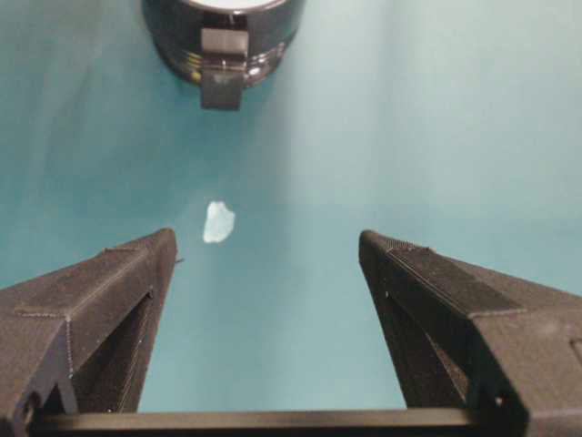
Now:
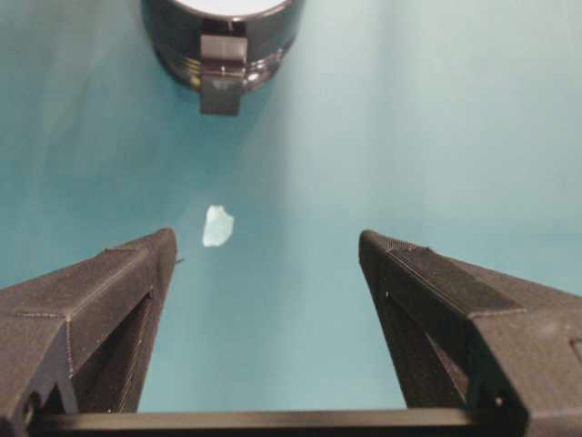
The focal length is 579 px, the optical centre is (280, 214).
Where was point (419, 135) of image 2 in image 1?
[422, 130]
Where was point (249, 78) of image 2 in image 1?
[250, 73]
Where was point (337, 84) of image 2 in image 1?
[339, 78]
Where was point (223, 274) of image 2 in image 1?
[224, 271]
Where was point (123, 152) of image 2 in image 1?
[123, 147]
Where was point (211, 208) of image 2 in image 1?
[212, 203]
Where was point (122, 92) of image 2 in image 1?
[122, 86]
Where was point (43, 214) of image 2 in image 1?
[42, 210]
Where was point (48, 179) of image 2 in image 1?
[47, 175]
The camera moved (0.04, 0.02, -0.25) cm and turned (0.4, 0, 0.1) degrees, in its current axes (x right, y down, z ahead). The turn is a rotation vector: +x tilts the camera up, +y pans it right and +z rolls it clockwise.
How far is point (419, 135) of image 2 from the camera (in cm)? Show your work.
In image 1: (422, 130)
Lens distortion: small
Corrected for the turn = (422, 130) rotated by (-0.4, 0, -0.1) degrees = (422, 134)
Disparity in x = 422 - 419 = 3 px, too small to triangulate
Estimated depth ≈ 28.3 cm
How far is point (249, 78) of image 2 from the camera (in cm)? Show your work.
In image 1: (250, 73)
Lens distortion: small
Corrected for the turn = (250, 73) rotated by (-0.4, 0, -0.1) degrees = (250, 77)
Disparity in x = 250 - 249 = 1 px, too small to triangulate
Estimated depth ≈ 26.9 cm
